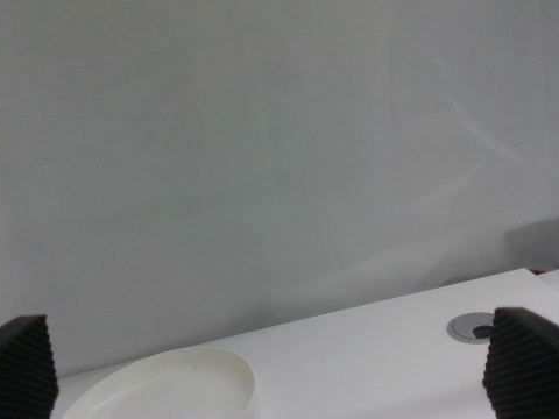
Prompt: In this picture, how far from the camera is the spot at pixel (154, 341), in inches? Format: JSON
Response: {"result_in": 23.9}

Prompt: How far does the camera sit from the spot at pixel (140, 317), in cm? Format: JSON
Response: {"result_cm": 59.8}

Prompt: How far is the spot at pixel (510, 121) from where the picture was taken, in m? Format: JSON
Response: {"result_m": 0.631}

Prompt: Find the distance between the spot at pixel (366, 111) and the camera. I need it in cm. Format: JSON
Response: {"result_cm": 58.9}

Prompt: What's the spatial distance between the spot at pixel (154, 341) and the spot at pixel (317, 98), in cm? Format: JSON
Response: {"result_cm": 33.5}

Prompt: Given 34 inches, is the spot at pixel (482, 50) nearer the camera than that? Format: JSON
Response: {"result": true}

